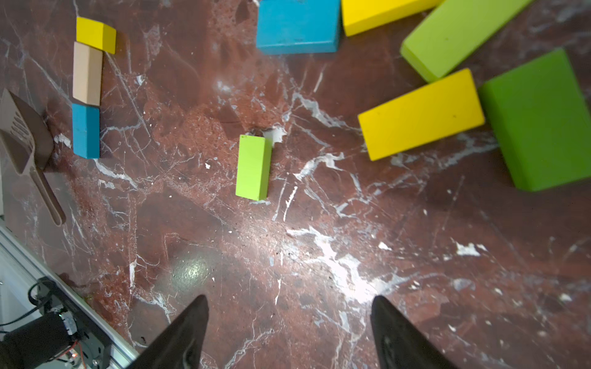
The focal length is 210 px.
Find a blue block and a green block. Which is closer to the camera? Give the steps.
Blue block: at (298, 27), depth ≈ 14.4 cm
Green block: at (534, 105), depth ≈ 10.6 cm
Compare the depths: 10.6 < 14.4
Closer to the camera: green block
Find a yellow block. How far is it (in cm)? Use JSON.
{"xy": [438, 110], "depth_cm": 12.1}
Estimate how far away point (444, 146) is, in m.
0.134
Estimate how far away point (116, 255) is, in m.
0.290
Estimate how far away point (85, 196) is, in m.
0.300
